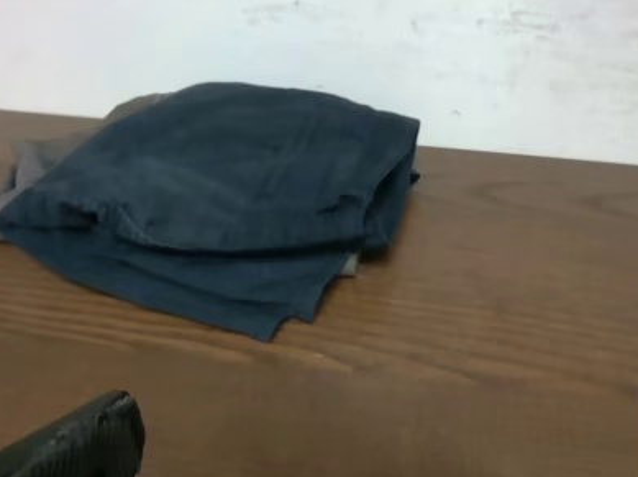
Q1. Should you shift left or right to be lined up with the fabric at [204, 213]? Tell me briefly.
A1. Pretty sure it's left.

Q2. How much more forward travel do the fingers need to be level with the fabric at [204, 213]? Tell me briefly.
A2. 27.6 centimeters in the pointing direction.

